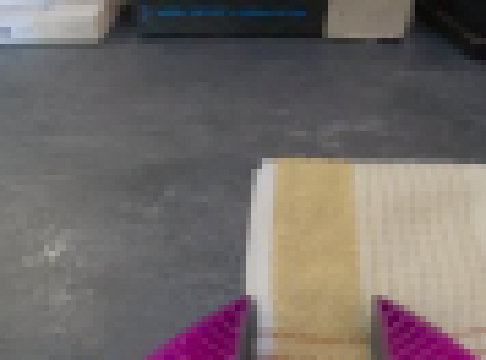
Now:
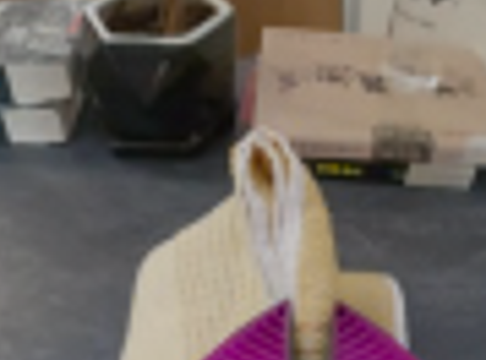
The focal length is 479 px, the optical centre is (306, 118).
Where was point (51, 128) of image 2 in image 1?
[392, 19]
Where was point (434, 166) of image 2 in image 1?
out of view
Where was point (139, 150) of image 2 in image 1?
out of view
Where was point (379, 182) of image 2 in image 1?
out of view
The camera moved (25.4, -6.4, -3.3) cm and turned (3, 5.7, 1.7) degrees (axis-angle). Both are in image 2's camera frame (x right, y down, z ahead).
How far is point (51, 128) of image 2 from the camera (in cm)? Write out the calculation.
Same point in image 1: (392, 19)
Lens distortion: too large to triangulate
Depth ≈ 38.6 cm
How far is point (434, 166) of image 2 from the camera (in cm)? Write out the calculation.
Same point in image 1: out of view, so can't triangulate
Depth ≈ 39.3 cm
